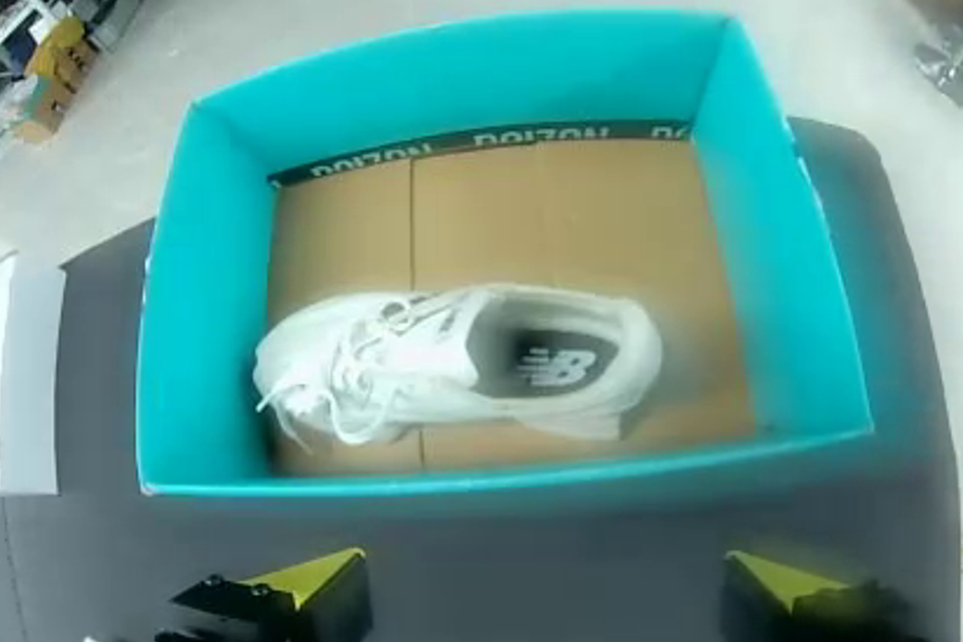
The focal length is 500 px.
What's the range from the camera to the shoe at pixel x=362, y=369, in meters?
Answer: Estimated at 0.279 meters.
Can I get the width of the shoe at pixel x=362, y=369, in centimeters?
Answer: About 7.1 centimeters.
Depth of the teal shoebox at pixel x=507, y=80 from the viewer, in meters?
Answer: It's roughly 0.318 meters from the lens.
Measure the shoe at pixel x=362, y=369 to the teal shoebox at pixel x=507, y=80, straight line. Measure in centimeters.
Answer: I get 23.3 centimeters.
